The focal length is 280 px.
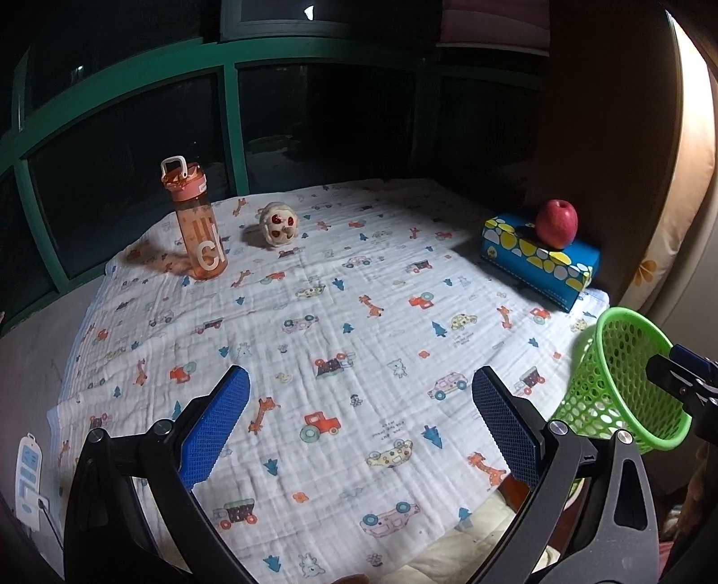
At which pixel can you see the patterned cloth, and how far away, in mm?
(337, 315), 403 mm

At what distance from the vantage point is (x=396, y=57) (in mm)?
596

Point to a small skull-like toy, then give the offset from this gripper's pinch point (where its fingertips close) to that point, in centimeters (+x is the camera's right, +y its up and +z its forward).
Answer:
[281,225], offset (-15.5, 16.0, 37.9)

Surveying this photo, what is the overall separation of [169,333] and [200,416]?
0.378m

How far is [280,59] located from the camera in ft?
1.533

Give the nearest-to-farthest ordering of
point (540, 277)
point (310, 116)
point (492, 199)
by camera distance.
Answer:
1. point (540, 277)
2. point (310, 116)
3. point (492, 199)

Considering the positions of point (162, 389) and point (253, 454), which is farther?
point (162, 389)

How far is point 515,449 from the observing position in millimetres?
68

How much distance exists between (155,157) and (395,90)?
0.702m

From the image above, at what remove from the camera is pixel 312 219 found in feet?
2.114

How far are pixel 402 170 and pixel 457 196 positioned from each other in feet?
0.714

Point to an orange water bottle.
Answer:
[198,225]

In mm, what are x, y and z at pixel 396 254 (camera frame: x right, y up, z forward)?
(67, 68, 528)

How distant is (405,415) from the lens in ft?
0.916

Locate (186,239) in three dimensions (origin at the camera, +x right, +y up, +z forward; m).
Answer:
(-0.308, 0.089, 0.411)

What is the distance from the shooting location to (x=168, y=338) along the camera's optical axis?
349 millimetres

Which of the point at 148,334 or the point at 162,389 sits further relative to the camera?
the point at 148,334

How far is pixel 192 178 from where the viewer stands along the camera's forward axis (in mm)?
358

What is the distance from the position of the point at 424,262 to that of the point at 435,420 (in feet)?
1.016

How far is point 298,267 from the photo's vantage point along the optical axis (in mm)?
488
